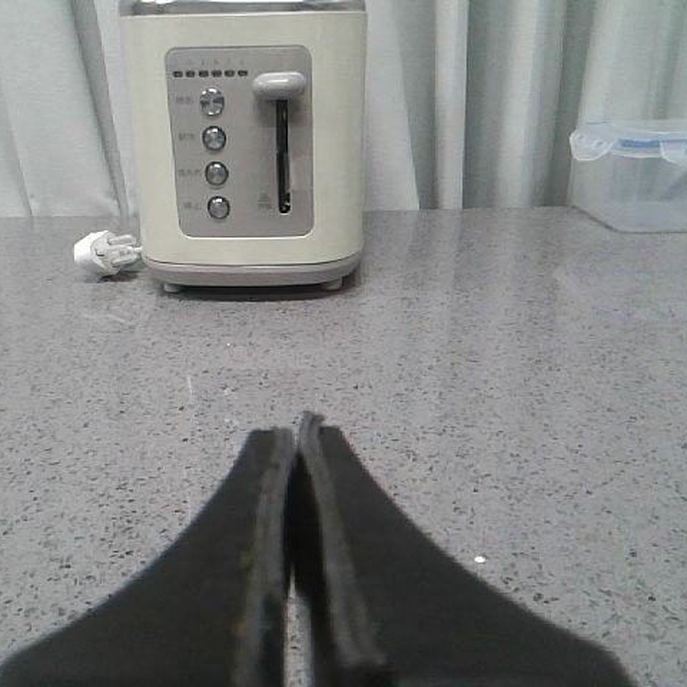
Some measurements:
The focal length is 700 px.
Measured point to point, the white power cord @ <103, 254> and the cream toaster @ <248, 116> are 15.4 cm apart.
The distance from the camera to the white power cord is 49.1 cm.
